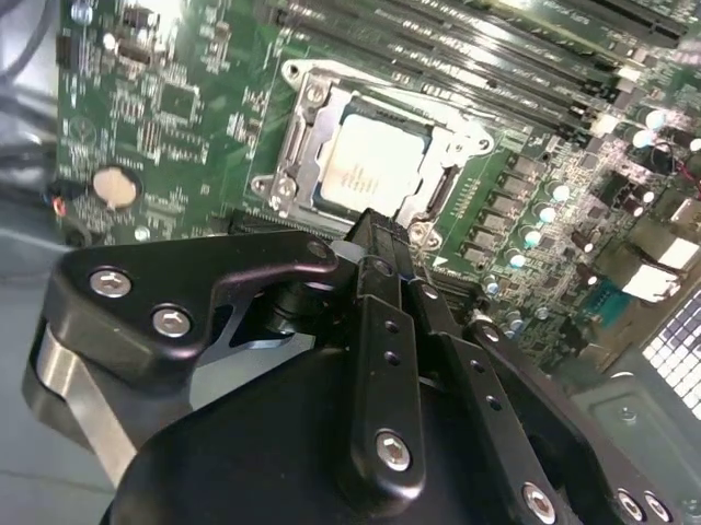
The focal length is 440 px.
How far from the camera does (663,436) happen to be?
0.632 ft

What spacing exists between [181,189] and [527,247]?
0.608 feet

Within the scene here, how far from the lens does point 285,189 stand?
21.3 cm

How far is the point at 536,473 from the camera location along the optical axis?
0.072m

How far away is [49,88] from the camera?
207 mm

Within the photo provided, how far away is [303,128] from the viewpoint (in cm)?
19.8

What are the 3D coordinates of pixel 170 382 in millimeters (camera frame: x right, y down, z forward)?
(-29, 20, 70)

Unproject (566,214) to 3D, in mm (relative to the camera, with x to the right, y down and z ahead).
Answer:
(115, -23, 228)

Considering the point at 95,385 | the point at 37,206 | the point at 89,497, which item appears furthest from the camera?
the point at 37,206

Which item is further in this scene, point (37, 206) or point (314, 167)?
point (37, 206)

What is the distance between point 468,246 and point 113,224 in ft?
0.618

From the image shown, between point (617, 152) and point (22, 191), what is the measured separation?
1.016 feet

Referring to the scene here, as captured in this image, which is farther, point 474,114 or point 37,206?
point 37,206

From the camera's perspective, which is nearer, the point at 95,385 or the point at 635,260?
the point at 95,385

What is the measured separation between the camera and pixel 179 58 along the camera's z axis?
188mm

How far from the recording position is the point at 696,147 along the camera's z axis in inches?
7.80

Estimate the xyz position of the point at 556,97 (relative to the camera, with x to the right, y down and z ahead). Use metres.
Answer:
(0.095, -0.074, 0.196)

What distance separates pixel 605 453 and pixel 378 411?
0.189 feet

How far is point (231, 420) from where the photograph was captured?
65mm

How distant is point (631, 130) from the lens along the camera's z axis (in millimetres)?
202

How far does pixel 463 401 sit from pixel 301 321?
4.7 centimetres

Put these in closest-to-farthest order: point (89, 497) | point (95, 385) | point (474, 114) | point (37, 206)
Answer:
point (95, 385)
point (89, 497)
point (474, 114)
point (37, 206)

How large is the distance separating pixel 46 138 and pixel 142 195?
5.7cm
